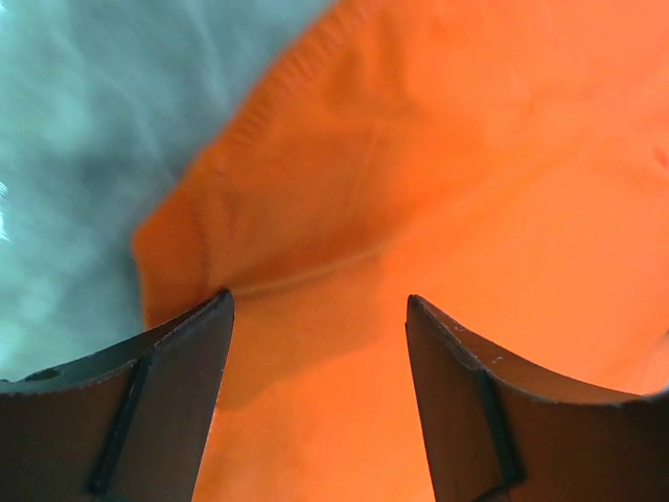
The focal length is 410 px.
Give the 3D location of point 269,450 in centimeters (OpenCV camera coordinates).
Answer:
(-3.0, 9.2, 19.0)

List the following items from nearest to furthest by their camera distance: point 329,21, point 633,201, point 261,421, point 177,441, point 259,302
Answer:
point 177,441 → point 329,21 → point 259,302 → point 261,421 → point 633,201

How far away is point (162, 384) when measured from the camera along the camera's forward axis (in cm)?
9.2

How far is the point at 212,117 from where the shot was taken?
0.394ft

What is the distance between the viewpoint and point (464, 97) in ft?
0.520

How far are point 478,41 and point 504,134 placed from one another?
0.148ft

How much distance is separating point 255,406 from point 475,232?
131 mm

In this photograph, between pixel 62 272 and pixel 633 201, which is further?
pixel 633 201

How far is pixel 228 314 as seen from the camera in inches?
5.67

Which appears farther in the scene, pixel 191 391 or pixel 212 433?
pixel 212 433

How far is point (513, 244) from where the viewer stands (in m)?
0.221

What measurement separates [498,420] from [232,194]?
0.099 m

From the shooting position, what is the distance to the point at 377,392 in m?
0.216

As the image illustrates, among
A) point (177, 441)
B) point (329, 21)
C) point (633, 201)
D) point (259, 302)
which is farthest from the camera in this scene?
point (633, 201)

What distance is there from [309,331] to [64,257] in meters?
0.094

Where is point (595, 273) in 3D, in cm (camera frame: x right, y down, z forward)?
(17.9, 1.4, 27.7)

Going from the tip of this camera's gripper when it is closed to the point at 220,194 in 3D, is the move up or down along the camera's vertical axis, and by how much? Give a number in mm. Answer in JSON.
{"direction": "up", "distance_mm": 36}

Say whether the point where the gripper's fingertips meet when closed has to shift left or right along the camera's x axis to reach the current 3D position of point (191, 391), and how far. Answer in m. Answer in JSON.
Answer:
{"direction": "left", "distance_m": 0.032}

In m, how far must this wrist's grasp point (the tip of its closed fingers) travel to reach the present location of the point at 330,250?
0.023

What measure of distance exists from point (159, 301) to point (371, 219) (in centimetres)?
8.4

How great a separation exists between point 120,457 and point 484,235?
18.2 centimetres

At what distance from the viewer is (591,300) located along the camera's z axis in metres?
0.289

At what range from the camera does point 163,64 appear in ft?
0.355

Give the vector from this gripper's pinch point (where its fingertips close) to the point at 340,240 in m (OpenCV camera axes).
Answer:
(0.009, -0.023, 0.011)

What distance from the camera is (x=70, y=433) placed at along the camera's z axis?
61mm

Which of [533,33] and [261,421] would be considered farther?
[261,421]

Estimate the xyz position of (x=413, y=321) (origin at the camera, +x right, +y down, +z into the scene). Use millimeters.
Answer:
(27, 23, 138)
